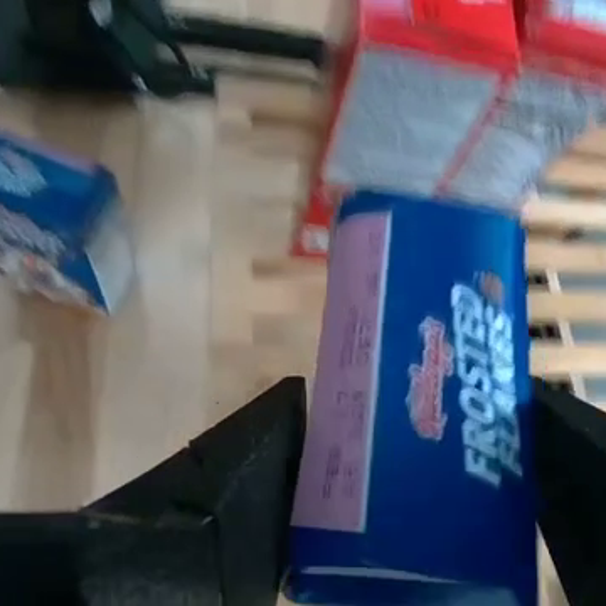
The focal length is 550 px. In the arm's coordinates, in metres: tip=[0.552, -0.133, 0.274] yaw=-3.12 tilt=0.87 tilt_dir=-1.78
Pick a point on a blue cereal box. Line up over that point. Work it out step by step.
Blue cereal box: pixel (428, 396)
Spot straight below the gripper: (419, 395)
Gap right in the image ≈ -0.006 m
Gap up in the image ≈ -0.007 m
Image right, in the arm's axes = (cos(yaw), sin(yaw)) = (cos(-3.12), sin(-3.12)) = (-1.000, -0.022)
Image up, in the arm's axes = (-sin(yaw), cos(yaw)) = (0.022, -1.000)
Move = gap right × image right + gap up × image up = -0.006 × (-1.000, -0.022) + (-0.007) × (0.022, -1.000) = (0.006, 0.007) m
Goal = tip + move = (0.552, -0.133) + (0.006, 0.007) = (0.558, -0.126) m
Length of the move = √(0.006² + 0.007²) = 0.009 m
Lined up before moving (within 0.02 m)? 0.009 < 0.02, so yes
